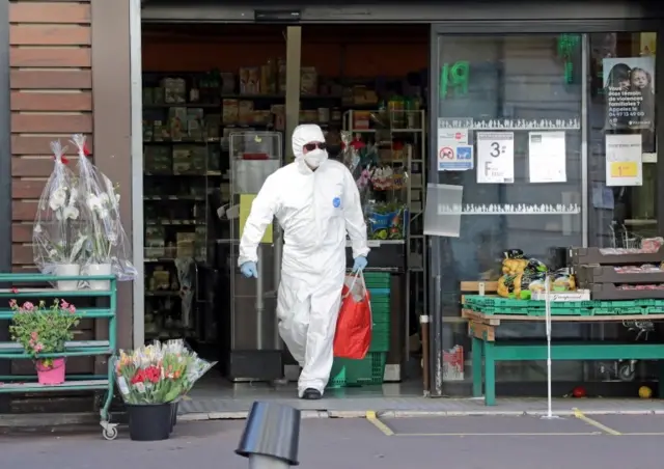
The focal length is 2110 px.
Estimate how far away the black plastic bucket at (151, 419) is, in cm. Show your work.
Endpoints: (128, 421), (175, 421)
Real size ~ 28.3 cm
Apparent size = 175 - 128 = 47 px
Depth = focal length * real size / apparent size = 2110 * 28.3 / 47 = 1270.5 cm
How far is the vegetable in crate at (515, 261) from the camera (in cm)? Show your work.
Endpoints: (501, 261), (528, 261)
Real size ~ 19.7 cm
Apparent size = 528 - 501 = 27 px
Depth = focal length * real size / apparent size = 2110 * 19.7 / 27 = 1539.5 cm
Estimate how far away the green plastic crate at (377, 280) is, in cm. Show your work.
Endpoints: (364, 279), (390, 279)
Real size ~ 20.2 cm
Apparent size = 390 - 364 = 26 px
Depth = focal length * real size / apparent size = 2110 * 20.2 / 26 = 1639.3 cm
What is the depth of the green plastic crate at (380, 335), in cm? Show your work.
Endpoints: (379, 322), (379, 351)
Real size ~ 23.4 cm
Apparent size = 351 - 322 = 29 px
Depth = focal length * real size / apparent size = 2110 * 23.4 / 29 = 1702.6 cm
